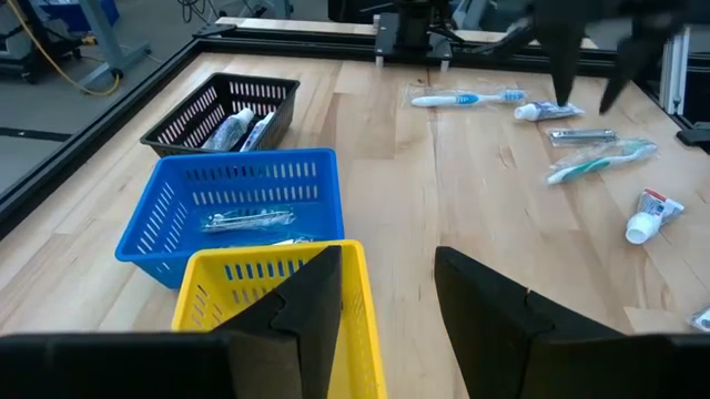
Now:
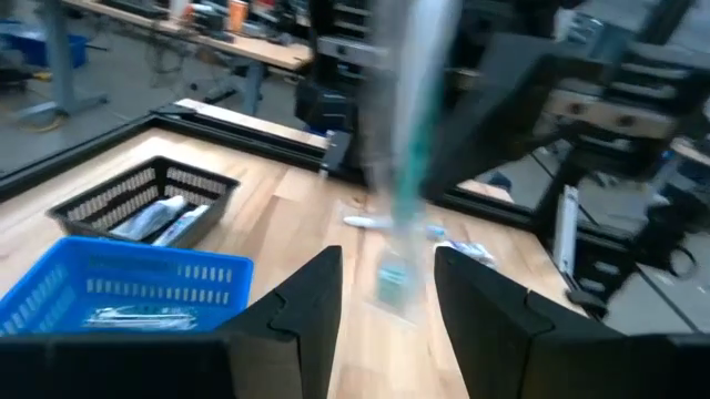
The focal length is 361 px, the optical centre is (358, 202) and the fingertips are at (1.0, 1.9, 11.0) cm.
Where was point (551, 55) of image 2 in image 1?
out of view
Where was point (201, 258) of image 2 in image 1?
[285, 156]
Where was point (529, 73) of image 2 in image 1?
out of view
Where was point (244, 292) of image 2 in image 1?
[333, 183]
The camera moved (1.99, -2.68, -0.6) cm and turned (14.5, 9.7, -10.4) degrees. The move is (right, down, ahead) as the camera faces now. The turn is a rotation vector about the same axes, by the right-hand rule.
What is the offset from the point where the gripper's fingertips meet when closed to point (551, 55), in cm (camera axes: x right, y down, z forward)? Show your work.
In image 1: out of view, so can't triangulate
Estimated depth: about 14.7 cm
Right of the camera: about 8.0 cm
Down from the camera: about -6.1 cm
Offset = (right, down, depth) - fingertips = (8.0, -6.1, 14.7) - (1.0, 1.9, 11.0) = (7.0, -8.0, 3.7) cm
Between the fingers? no
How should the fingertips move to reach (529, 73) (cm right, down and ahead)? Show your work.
In image 1: out of view, so can't triangulate
Estimated depth: about 14.9 cm
Right of the camera: about 7.2 cm
Down from the camera: about -5.4 cm
Offset = (right, down, depth) - fingertips = (7.2, -5.4, 14.9) - (1.0, 1.9, 11.0) = (6.2, -7.3, 3.9) cm
Between the fingers? no
